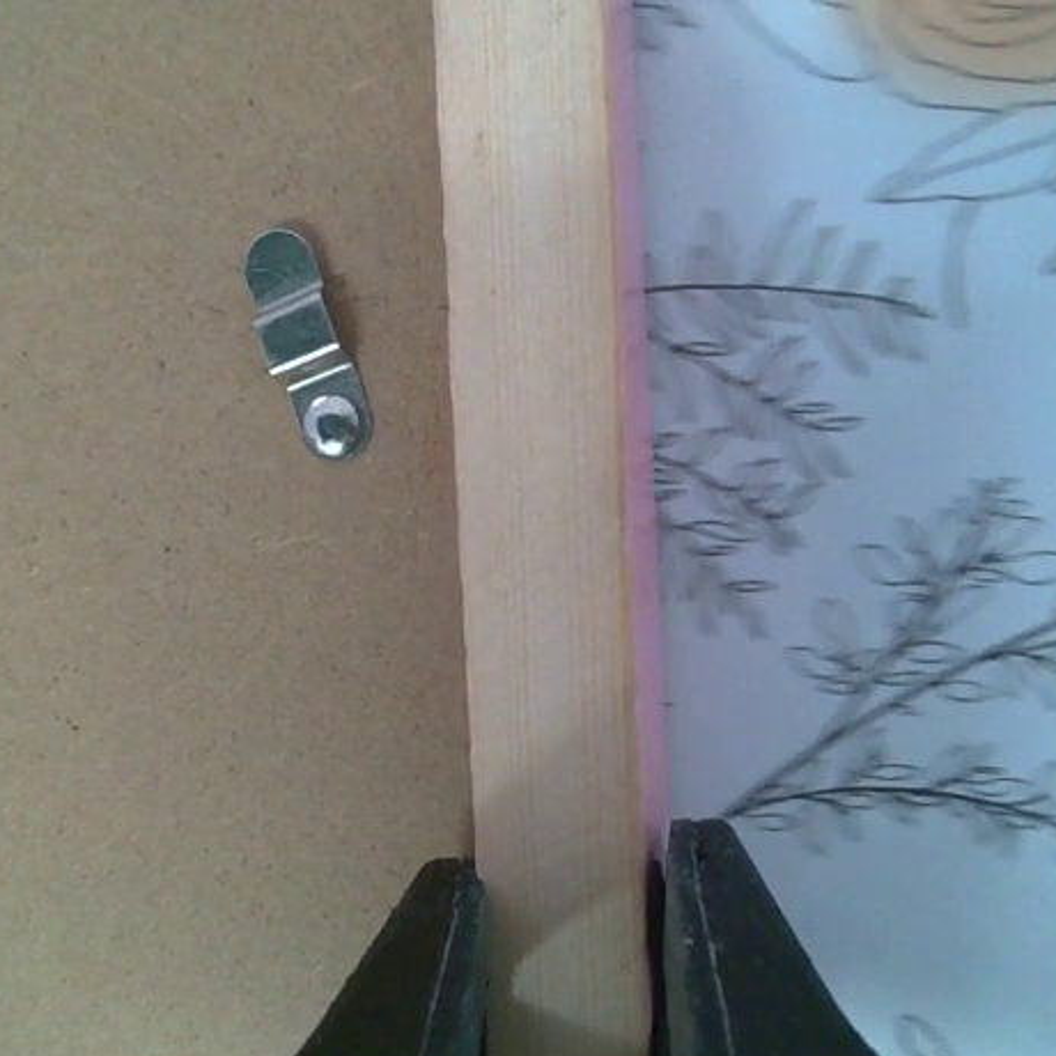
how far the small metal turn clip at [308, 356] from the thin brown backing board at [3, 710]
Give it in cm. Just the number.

5.8

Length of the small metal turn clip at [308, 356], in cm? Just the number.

2.5

